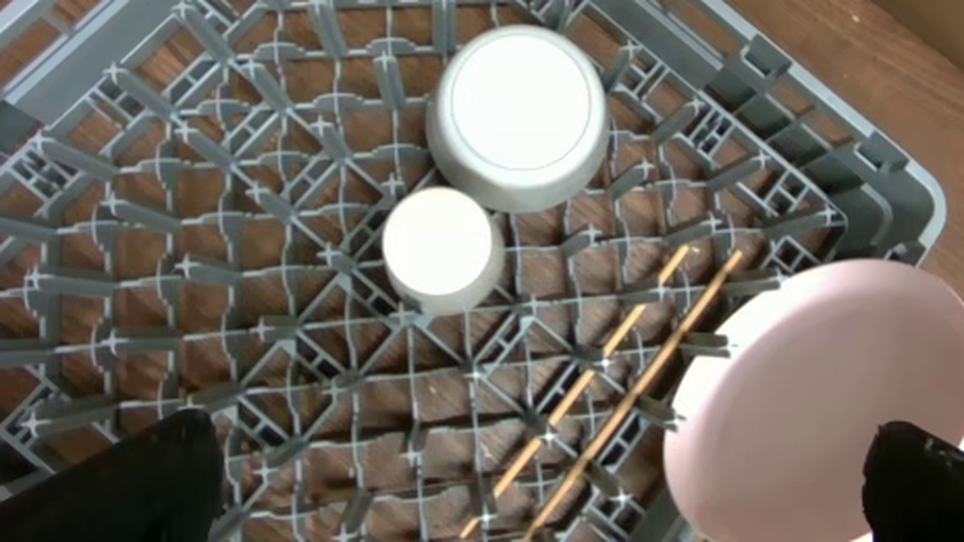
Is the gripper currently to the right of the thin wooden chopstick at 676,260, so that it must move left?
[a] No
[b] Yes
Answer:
[a] No
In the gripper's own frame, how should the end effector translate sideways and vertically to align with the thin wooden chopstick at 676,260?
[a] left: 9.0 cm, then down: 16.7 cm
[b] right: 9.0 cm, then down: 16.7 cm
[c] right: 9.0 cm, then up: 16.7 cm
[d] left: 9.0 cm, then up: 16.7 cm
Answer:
[b] right: 9.0 cm, then down: 16.7 cm
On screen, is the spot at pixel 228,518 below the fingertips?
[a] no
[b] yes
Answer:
[b] yes
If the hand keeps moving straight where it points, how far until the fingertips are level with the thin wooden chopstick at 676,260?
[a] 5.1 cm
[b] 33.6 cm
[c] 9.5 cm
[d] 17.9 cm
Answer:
[b] 33.6 cm
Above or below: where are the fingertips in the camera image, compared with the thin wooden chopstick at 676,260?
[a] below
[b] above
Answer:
[a] below
